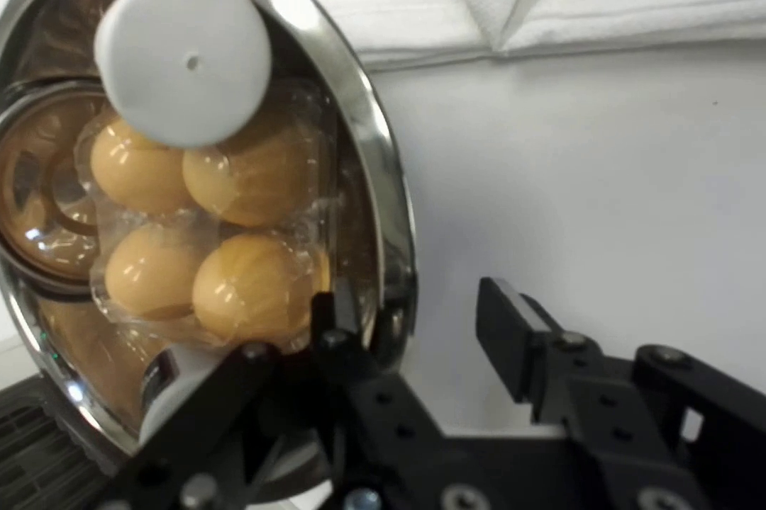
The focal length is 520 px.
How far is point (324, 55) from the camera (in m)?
0.137
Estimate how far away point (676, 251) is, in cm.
16.7
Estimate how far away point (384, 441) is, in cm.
8.7
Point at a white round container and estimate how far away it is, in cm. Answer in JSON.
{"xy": [185, 71], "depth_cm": 13.9}
